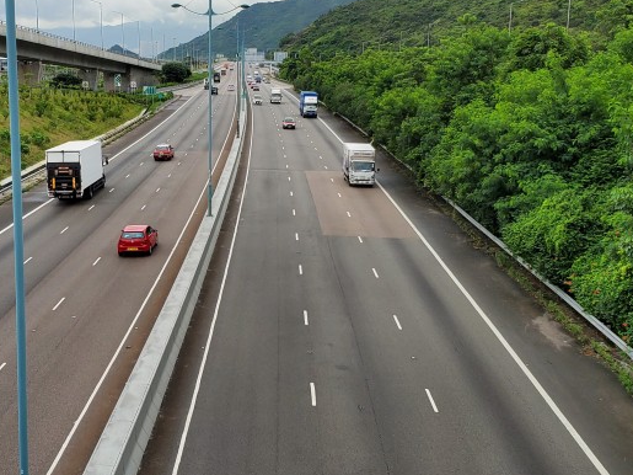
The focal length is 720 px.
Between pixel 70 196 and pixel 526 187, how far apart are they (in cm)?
2729

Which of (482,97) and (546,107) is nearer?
(546,107)

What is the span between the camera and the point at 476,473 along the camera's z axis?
18059 millimetres

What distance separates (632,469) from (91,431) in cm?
1362

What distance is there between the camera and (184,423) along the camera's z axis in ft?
63.1

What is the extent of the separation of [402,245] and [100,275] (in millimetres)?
16216

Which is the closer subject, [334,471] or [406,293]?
[334,471]

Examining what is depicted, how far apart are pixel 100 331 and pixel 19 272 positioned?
1456 cm

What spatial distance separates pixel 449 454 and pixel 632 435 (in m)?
5.60

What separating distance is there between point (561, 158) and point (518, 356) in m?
12.6

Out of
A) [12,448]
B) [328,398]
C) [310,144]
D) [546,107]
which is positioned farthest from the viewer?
[310,144]

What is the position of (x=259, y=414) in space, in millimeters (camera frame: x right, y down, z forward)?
(-1609, 4886, 20025)

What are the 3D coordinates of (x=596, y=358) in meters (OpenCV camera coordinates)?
(9.38, 4.08, 25.69)

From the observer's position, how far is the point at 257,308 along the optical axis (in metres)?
28.2

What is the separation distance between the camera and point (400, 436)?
19.5m

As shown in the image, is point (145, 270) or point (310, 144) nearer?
point (145, 270)

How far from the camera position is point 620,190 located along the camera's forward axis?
2542 cm

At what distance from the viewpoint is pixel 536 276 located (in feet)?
108

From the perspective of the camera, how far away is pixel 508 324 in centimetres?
2841

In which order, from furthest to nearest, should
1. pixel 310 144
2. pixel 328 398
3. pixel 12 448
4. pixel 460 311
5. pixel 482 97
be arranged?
pixel 310 144
pixel 482 97
pixel 460 311
pixel 328 398
pixel 12 448

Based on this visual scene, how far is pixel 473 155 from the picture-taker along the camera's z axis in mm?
38284

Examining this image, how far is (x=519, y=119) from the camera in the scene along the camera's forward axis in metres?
35.8

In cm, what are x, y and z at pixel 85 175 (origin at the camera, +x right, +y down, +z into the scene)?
(-1504, -403, 4529)
